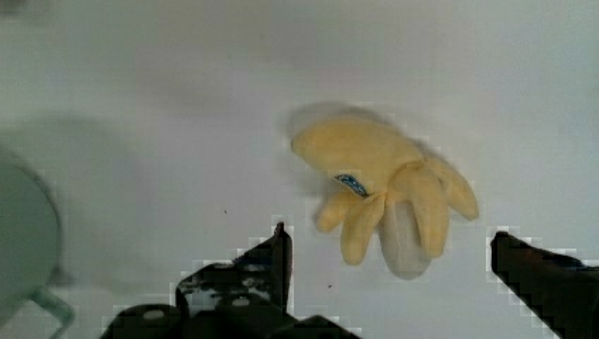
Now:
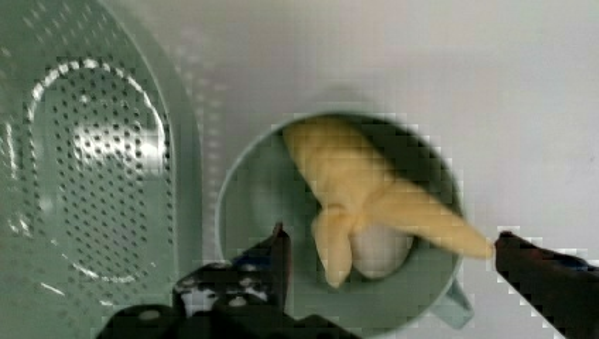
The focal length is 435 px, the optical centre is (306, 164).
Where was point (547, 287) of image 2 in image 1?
on the gripper
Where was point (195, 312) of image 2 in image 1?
on the gripper
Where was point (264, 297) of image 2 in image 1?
on the gripper
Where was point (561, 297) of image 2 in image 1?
on the gripper
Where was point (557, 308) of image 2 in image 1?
on the gripper
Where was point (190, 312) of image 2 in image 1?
on the gripper
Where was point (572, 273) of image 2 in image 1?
on the gripper
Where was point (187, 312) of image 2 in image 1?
on the gripper
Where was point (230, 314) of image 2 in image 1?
on the gripper
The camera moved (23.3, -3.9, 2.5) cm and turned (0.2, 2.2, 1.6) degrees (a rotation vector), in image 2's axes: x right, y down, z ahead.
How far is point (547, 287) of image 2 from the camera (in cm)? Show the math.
Match in image 1: it moves with the camera, so can't triangulate
Depth ≈ 13.5 cm
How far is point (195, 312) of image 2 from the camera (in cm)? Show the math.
Match in image 1: it moves with the camera, so can't triangulate
Depth ≈ 10.4 cm
